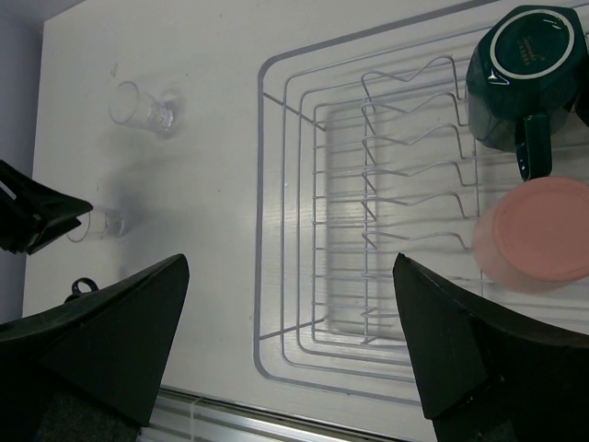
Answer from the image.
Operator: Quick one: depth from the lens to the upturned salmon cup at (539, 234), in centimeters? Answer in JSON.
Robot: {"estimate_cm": 20.4}
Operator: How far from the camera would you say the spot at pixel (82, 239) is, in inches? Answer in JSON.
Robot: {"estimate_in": 25.4}
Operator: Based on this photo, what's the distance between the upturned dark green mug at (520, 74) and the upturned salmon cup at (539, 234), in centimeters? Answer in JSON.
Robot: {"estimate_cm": 10.8}
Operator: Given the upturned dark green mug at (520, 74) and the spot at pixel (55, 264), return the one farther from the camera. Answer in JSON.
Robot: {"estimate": "spot at pixel (55, 264)"}
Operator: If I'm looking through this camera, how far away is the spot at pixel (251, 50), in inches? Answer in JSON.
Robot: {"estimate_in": 20.1}
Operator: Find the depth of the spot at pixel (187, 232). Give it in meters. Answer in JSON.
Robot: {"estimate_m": 0.534}
